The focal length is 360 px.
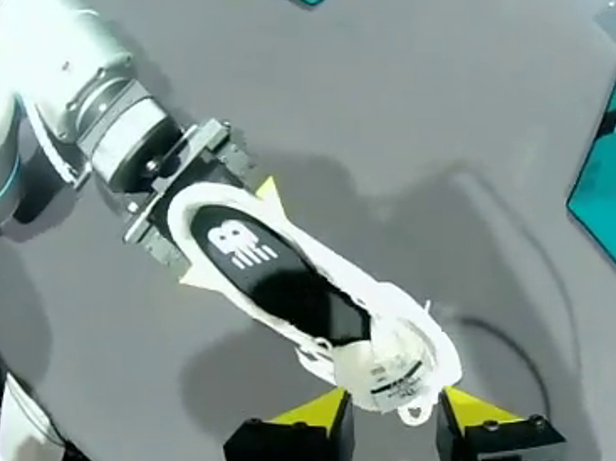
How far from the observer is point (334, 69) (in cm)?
37.0

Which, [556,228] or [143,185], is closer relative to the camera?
[143,185]

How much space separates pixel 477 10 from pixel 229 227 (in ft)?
1.380

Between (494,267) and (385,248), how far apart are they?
0.125 meters

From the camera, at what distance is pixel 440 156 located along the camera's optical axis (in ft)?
1.179

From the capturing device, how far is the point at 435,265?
0.348 metres

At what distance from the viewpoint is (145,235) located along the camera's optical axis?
0.287 metres

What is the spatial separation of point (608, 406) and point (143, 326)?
0.616m

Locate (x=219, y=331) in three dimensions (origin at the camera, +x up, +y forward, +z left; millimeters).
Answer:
(-98, 344, 93)

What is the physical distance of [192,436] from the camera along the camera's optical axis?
0.332 metres

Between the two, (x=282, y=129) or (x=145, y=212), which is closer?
(x=145, y=212)

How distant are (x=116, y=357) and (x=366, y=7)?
49.8 cm

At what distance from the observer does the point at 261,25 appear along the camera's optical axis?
377 millimetres

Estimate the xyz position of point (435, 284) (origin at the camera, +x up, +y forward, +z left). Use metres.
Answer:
(-0.055, 0.346, -0.130)

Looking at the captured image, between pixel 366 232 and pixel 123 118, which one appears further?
pixel 366 232

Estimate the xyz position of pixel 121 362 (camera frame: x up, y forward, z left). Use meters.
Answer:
(-0.137, 0.340, 0.217)

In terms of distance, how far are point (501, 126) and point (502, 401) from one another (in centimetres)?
33.0

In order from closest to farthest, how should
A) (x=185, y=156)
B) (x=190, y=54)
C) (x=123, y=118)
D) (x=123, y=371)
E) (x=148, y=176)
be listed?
(x=123, y=118) → (x=148, y=176) → (x=185, y=156) → (x=123, y=371) → (x=190, y=54)

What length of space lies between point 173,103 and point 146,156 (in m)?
0.169

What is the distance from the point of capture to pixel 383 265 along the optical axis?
13.73 inches

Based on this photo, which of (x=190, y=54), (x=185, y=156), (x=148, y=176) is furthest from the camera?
(x=190, y=54)

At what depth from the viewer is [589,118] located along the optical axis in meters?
0.365

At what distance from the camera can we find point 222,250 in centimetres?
30.6
